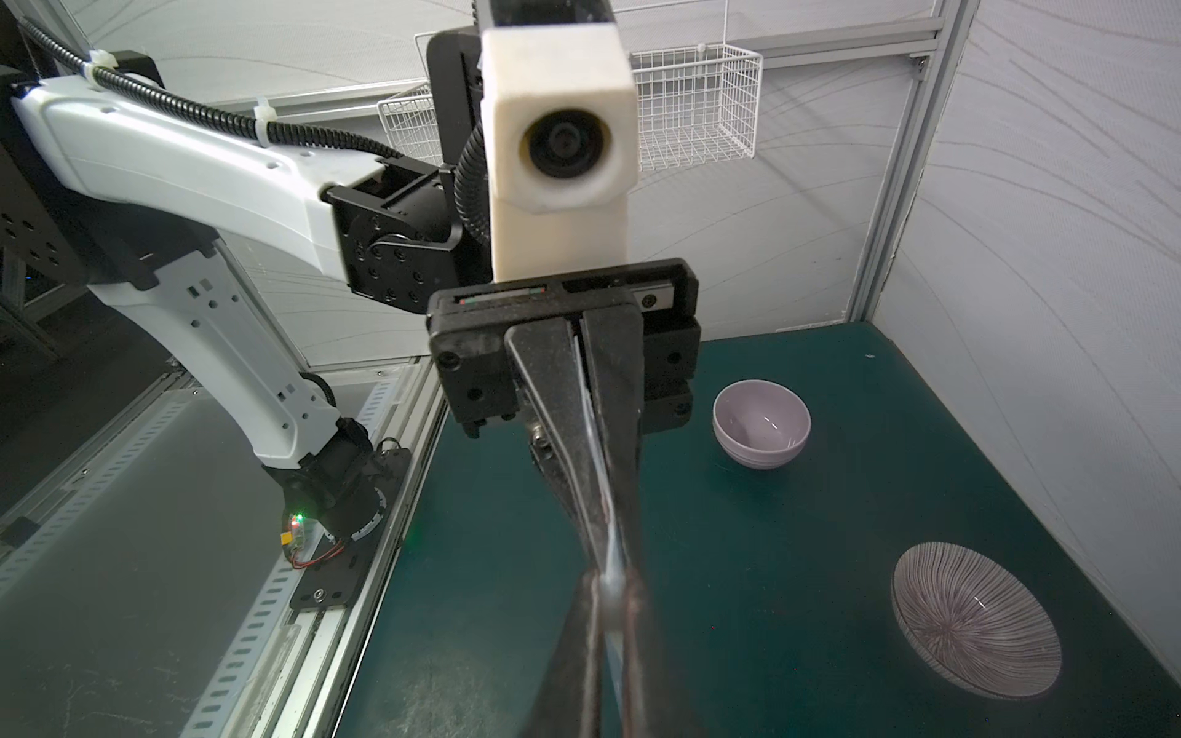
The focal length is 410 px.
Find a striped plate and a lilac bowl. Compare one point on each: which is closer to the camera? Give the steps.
Striped plate: pixel (974, 618), depth ~ 37.9 cm
Lilac bowl: pixel (760, 422), depth ~ 57.6 cm
Depths: 37.9 < 57.6
Closer to the camera: striped plate
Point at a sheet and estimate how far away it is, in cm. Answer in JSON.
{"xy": [596, 459], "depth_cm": 10.9}
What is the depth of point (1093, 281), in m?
0.40
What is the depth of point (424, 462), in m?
0.59
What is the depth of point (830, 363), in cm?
68.4
